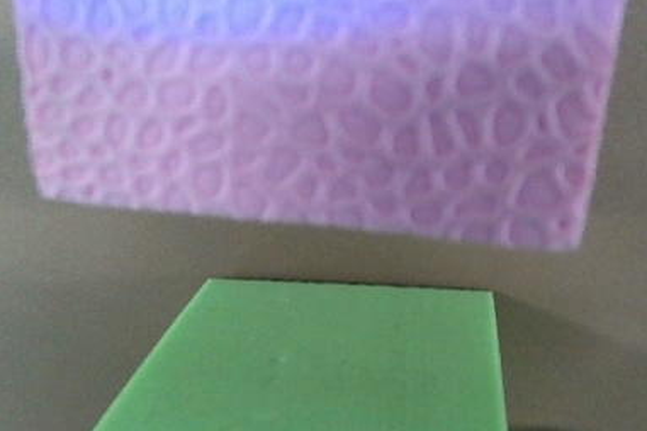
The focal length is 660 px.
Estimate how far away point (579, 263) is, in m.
0.13
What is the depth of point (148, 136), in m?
0.10
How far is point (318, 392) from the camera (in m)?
0.10
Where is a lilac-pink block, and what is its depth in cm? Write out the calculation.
Pixel: (350, 26)
Opposite edges: (19, 36), (618, 36)
Apparent size = 618 - 19 = 599 px
True size ≈ 8.3 cm
Depth = focal length × true size / apparent size = 660 × 8.3 / 599 = 9.1 cm
